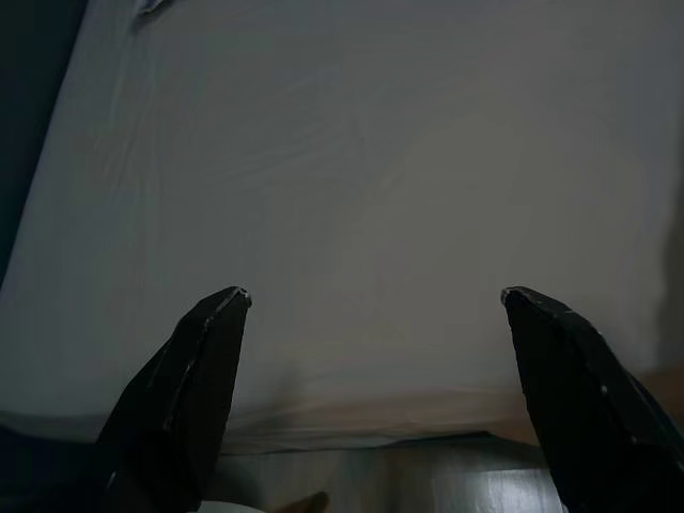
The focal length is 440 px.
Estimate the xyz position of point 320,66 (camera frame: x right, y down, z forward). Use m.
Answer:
(-0.030, -0.225, 0.520)

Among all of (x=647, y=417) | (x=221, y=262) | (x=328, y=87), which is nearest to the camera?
(x=647, y=417)

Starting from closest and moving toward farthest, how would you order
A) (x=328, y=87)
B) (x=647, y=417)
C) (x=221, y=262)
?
(x=647, y=417), (x=221, y=262), (x=328, y=87)

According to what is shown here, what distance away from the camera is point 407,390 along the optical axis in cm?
33.7

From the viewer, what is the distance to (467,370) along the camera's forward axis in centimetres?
33.5

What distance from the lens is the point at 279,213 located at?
43.0 centimetres

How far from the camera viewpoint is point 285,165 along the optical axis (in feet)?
1.502

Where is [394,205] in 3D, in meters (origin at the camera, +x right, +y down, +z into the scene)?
(0.046, -0.046, 0.408)

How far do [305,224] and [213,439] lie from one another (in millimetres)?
340

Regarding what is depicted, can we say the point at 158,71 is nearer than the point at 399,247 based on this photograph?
No

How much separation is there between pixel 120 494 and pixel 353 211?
0.364 metres

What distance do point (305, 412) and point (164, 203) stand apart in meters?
0.271

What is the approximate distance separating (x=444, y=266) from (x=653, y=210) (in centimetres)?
17.9

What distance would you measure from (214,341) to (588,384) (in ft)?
0.226

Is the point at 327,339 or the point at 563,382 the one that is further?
the point at 327,339

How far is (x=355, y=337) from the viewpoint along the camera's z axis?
36.0 centimetres

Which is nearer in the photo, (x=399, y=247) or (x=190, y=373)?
(x=190, y=373)

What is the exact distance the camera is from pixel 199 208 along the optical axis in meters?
0.455

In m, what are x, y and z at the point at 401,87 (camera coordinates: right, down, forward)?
(0.061, -0.184, 0.478)

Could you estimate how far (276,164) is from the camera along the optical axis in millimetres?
462

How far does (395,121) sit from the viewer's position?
1.495ft

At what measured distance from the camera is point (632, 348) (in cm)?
31.6

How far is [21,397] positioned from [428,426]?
14.18 inches
